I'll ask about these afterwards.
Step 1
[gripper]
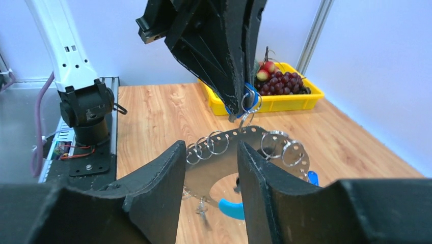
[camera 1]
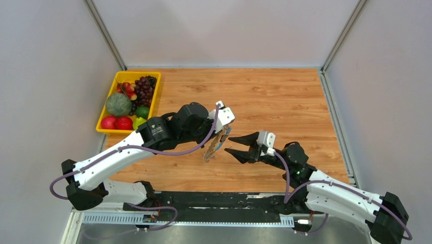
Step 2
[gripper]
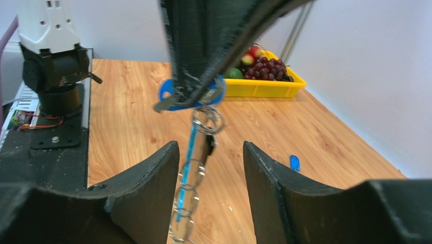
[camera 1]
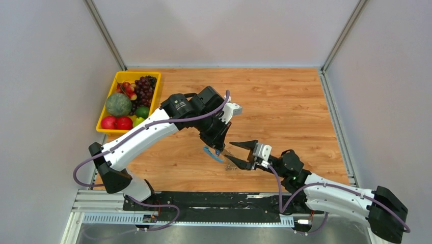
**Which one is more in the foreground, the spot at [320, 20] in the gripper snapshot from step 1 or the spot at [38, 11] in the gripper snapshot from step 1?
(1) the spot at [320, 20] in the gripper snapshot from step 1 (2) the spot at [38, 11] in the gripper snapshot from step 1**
2

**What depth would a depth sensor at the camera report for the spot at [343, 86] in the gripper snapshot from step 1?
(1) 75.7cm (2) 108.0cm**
1

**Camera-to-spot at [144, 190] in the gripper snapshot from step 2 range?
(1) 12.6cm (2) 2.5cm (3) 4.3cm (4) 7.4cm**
4

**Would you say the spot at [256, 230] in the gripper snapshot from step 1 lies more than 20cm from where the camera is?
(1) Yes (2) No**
2

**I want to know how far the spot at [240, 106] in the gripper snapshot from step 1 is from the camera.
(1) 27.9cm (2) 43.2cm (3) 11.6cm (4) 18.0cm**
4

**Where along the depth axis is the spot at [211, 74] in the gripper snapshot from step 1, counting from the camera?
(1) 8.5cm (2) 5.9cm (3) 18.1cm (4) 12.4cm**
3

